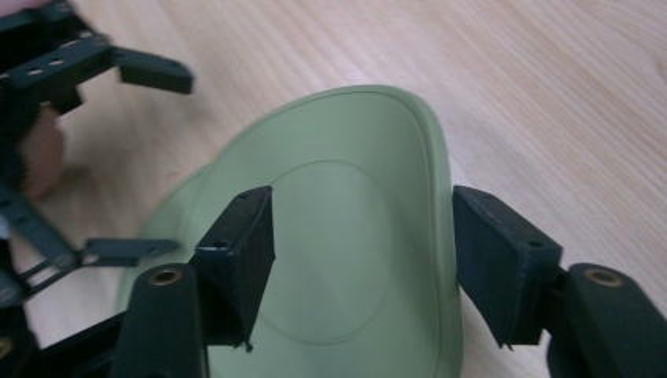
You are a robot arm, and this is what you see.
1. Estimate the camera's range to pixel (494, 140).
Approximately 168 millimetres.
2. Which sits further from the lens, pixel (250, 33) or pixel (471, 226)?
Pixel (250, 33).
3. Give the depth of pixel (589, 136) relative to the camera.
Approximately 157 millimetres.
4. Quick one: pixel (118, 63) or pixel (468, 248), which is farther out from the camera?
Pixel (118, 63).
5. Looking at this photo, what's the depth of pixel (291, 63)?
Approximately 215 millimetres.
